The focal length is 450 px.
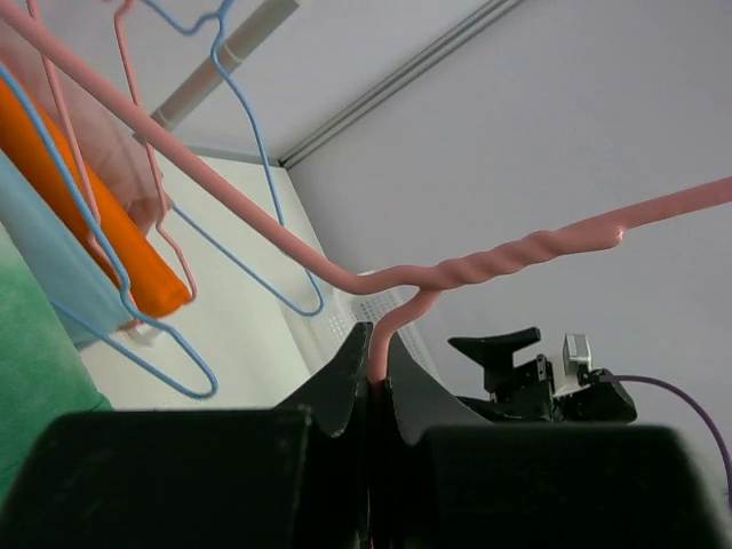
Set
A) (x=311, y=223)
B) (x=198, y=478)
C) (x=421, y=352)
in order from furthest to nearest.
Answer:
(x=311, y=223) → (x=421, y=352) → (x=198, y=478)

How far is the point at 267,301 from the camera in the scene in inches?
32.39

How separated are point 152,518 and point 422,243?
992 millimetres

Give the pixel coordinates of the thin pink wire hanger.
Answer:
(493,265)

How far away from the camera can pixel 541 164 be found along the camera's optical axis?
88.2 centimetres

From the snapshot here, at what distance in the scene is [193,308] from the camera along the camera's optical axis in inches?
26.79

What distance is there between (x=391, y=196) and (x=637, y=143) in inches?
19.46

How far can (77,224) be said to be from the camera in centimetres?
33.2

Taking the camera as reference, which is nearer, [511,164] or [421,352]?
[511,164]

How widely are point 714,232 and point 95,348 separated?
982 millimetres

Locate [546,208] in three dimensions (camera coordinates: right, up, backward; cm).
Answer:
(34.8, 13.3, -88.9)

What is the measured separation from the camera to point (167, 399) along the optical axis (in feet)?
1.905

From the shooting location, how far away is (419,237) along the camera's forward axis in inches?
39.76

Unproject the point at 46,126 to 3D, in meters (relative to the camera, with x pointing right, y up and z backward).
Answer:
(-0.235, 0.108, -0.319)

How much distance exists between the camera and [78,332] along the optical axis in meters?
0.313

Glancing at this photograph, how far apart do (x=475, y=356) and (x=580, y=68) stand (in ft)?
1.942

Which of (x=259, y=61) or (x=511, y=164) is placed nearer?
(x=259, y=61)

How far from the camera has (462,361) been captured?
1.011 meters
